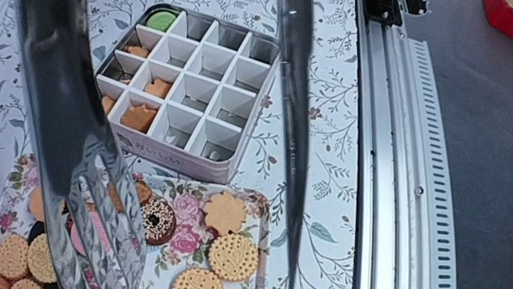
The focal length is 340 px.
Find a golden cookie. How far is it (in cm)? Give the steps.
Location: (232, 252)
Endpoints: (209, 258), (257, 258)
Size in pixels = 257 − 209 = 48 px
True size ≈ 4.6 cm
Depth = focal length × true size / size in pixels = 340 × 4.6 / 48 = 32.6 cm
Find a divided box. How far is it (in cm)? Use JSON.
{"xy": [218, 65], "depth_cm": 39.0}
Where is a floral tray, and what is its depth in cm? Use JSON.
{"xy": [185, 252], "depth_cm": 30.9}
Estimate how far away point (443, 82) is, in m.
0.505
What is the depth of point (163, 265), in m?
0.297
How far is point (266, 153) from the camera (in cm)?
38.2
